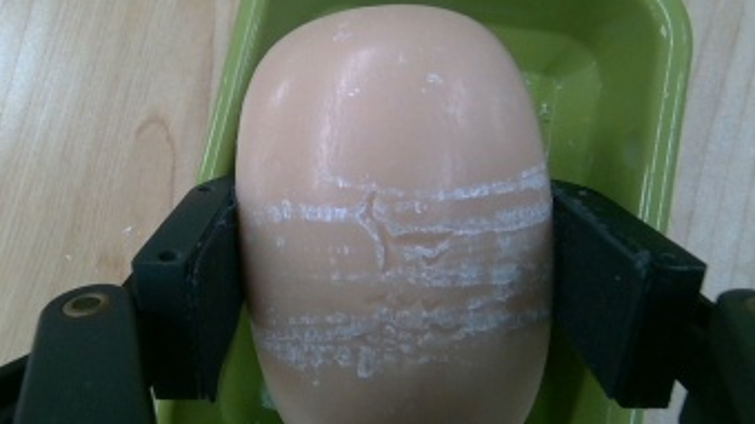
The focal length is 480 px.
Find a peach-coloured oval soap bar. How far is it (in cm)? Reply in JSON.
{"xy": [396, 198], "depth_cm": 6.9}
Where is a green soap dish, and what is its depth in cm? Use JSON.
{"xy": [582, 9], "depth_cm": 10.5}
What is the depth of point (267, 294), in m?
0.075
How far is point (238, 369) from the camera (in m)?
0.095
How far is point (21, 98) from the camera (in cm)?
15.0
